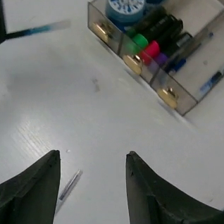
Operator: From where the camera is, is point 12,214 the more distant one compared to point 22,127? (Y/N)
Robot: N
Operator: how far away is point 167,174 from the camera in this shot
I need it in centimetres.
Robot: Roughly 43.6 cm.
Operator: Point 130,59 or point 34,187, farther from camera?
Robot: Point 130,59 is deeper.
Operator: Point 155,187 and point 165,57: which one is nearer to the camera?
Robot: I'd say point 155,187.
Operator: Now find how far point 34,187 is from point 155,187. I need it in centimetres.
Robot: Looks like 4.2 cm.
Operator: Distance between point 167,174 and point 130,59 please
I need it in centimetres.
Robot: 19.2 cm or so.
